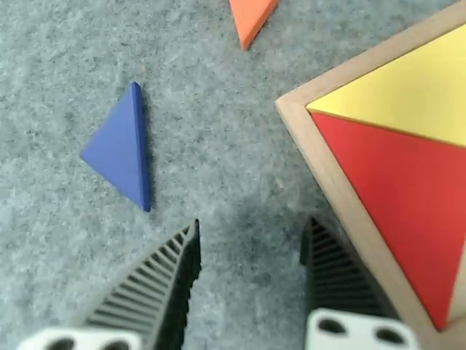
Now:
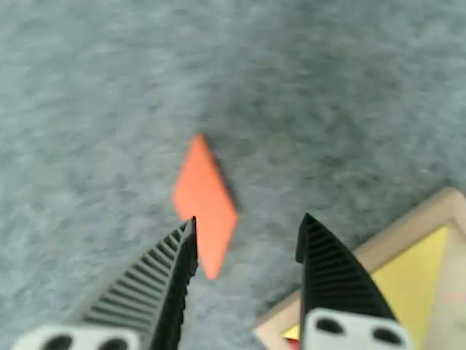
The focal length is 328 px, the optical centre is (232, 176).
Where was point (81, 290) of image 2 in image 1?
[106, 62]
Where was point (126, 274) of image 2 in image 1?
on the gripper
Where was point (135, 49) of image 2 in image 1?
out of view
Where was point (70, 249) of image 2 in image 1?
[111, 24]
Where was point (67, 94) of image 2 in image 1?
out of view
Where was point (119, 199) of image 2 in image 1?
out of view
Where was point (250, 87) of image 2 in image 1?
out of view
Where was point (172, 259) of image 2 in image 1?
on the gripper
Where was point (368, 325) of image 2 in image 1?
on the gripper
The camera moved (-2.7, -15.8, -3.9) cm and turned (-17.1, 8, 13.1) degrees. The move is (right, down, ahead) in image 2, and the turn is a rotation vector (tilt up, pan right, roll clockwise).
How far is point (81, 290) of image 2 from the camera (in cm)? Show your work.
In image 1: (106, 62)
Lens distortion: small
Without the rotation = (106, 62) rotated by (17.1, -8, -13.1) degrees = (-18, -31)
Disparity in y = -31 - 290 = -321 px
Pixels from centre = -31 - 176 = -207 px
Depth = (focal length · move down - pixels from centre · move ahead) / disparity = (328 · (-15.8) - (-207) · (-3.9)) / (-321) = (-5182.4 - 807.3) / (-321) = -5989.7 / (-321) = 18.7 cm
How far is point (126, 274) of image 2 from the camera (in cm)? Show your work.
In image 1: it moves with the camera, so can't triangulate
Estimated depth ≈ 9.1 cm
